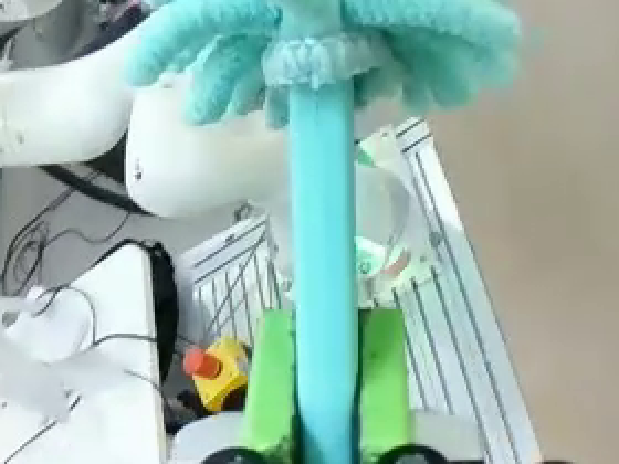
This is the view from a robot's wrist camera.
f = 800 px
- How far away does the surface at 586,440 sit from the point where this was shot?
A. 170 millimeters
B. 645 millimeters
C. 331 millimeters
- B.
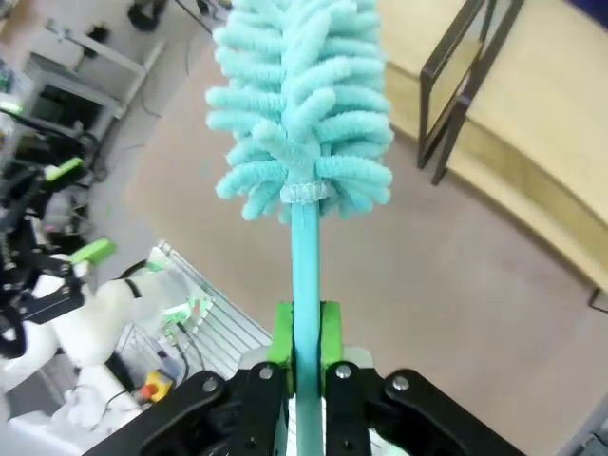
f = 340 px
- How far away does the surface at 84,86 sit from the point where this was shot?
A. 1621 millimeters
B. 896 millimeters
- A.
